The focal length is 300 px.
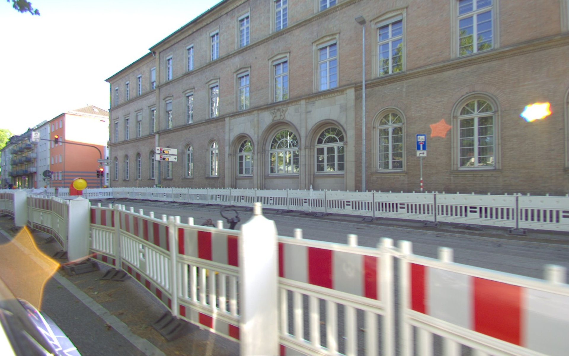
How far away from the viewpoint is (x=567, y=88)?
369 inches

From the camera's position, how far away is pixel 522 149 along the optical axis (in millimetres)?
10081

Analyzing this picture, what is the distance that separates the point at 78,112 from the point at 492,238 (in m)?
57.8

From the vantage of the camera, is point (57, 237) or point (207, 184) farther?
point (207, 184)

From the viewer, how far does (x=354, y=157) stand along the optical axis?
1410cm

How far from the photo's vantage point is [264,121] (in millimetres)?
18198

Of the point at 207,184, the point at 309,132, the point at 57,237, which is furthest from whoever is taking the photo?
the point at 207,184

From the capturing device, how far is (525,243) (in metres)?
7.75

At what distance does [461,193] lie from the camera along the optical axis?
1125 centimetres

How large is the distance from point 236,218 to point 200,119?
12238mm

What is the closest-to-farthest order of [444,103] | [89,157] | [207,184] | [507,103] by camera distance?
[507,103]
[444,103]
[207,184]
[89,157]

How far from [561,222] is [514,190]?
2.46 meters

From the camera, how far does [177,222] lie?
38.3 feet

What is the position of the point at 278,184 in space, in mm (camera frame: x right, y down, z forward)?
(-107, 459, 17831)

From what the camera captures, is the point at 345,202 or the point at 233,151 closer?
the point at 345,202

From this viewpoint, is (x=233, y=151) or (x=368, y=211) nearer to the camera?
(x=368, y=211)

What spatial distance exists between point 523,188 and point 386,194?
441 centimetres

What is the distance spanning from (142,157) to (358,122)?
2357 centimetres

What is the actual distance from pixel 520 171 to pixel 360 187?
19.4 feet

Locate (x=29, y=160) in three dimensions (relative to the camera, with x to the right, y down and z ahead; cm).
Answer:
(-4988, -330, 5892)

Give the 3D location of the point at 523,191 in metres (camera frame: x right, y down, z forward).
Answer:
(8.25, 0.47, 10.03)

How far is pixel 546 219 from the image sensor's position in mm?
8138

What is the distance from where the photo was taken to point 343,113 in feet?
47.9
